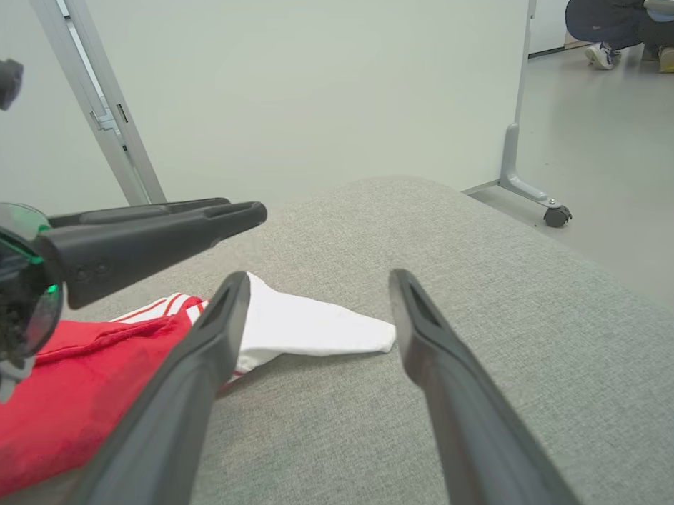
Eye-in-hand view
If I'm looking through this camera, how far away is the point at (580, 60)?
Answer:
About 3209 mm.
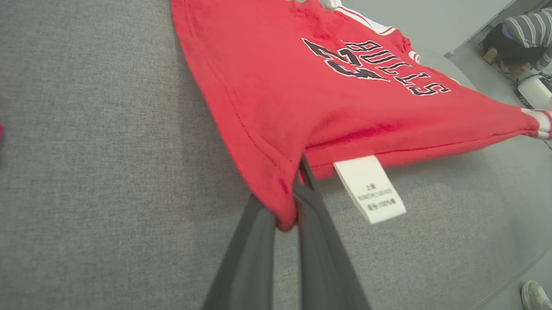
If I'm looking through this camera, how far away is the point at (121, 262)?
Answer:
About 122 mm.
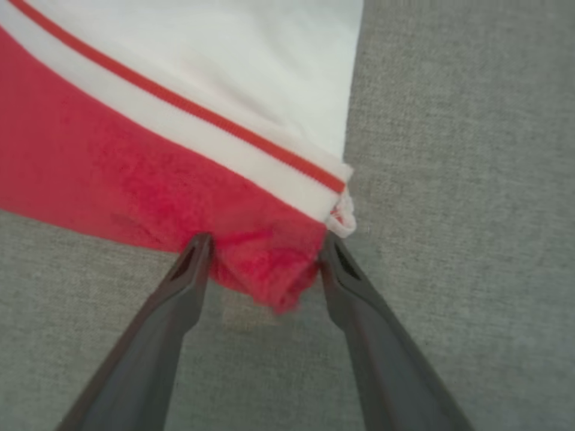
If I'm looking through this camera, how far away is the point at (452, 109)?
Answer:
About 107 mm.
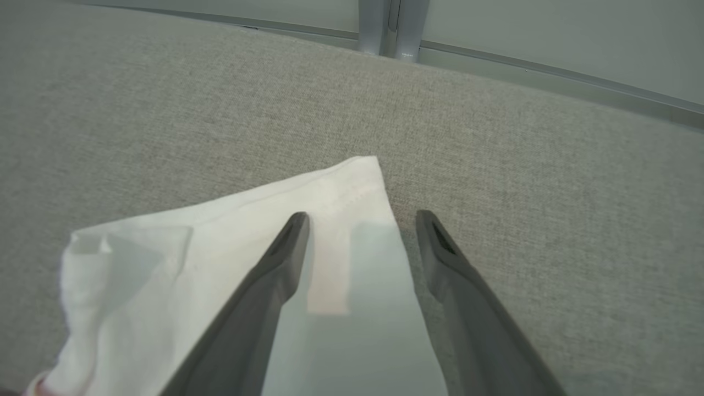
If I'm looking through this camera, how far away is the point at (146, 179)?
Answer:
About 123 mm.
